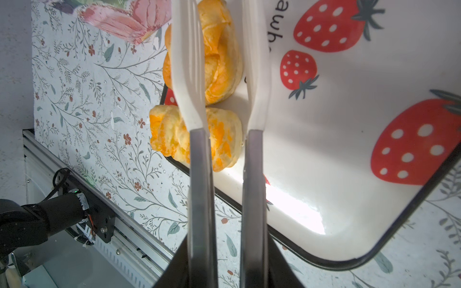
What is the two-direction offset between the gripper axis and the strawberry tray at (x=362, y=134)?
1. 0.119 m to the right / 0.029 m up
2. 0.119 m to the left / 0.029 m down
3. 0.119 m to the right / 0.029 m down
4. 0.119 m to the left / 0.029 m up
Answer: 1.
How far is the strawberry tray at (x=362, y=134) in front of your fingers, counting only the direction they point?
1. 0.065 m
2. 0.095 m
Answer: 1.
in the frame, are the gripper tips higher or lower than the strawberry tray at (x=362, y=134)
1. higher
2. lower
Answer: 2.
